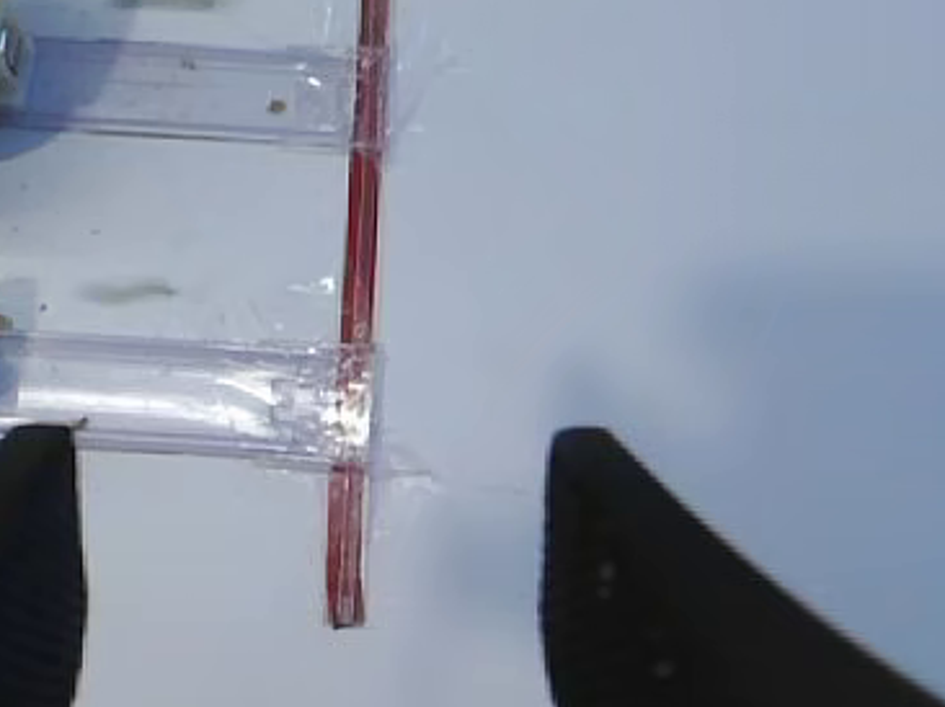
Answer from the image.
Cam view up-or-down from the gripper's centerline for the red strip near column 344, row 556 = Down.
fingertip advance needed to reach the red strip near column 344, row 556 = 0.213 metres.
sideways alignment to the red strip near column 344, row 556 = Right 0.011 metres.
